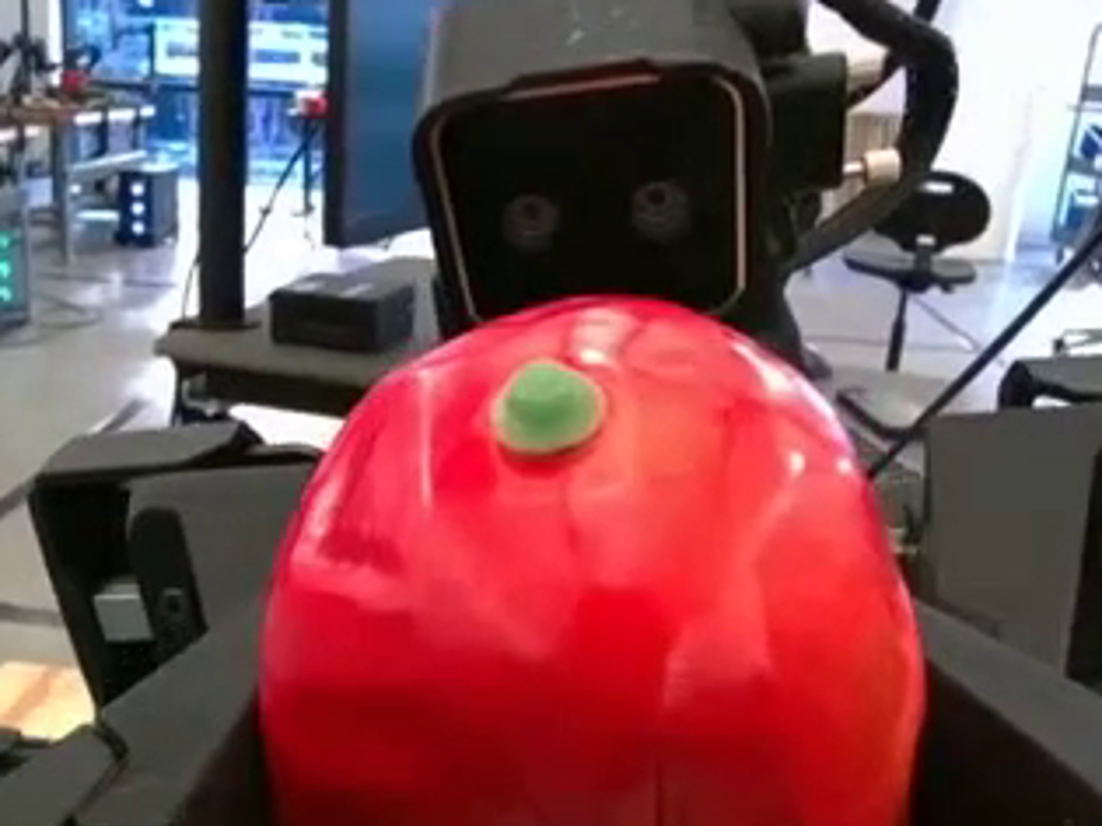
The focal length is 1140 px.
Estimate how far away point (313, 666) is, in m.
0.071
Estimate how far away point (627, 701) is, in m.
0.062
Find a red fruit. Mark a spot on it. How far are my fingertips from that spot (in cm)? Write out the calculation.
Where the fingertips would meet: at (582, 622), depth ≈ 11.0 cm
Red fruit: at (589, 680), depth ≈ 6.2 cm
Forward = object depth - fingertip depth = 6.2 - 11.0 = -4.8 cm
Right of the fingertips ≈ -0.4 cm
Down from the fingertips ≈ -0.5 cm
Total distance = √(forward² + right² + down²) = √((-4.8)² + (-0.4)² + (-0.5)²) = 4.8 cm
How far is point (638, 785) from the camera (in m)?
0.064
